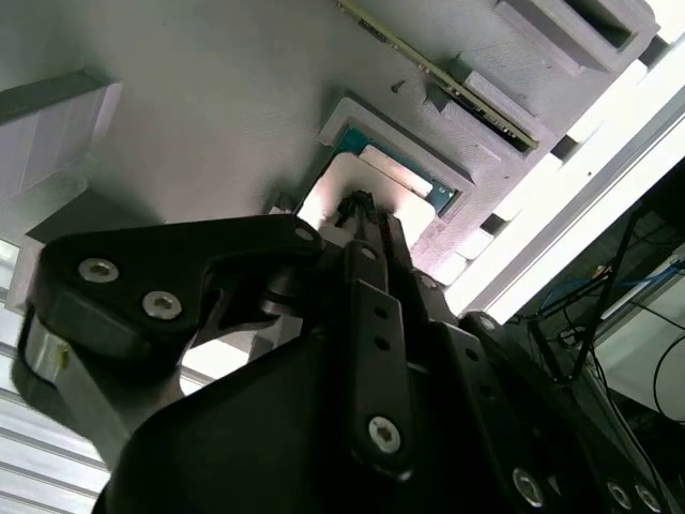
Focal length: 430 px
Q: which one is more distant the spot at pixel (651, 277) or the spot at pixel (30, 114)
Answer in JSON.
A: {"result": "spot at pixel (651, 277)"}
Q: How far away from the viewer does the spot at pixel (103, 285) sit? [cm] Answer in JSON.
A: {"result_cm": 7.0}
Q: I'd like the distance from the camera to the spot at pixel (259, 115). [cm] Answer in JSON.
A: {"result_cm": 15.3}
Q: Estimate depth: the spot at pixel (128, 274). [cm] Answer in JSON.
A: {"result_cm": 7.4}
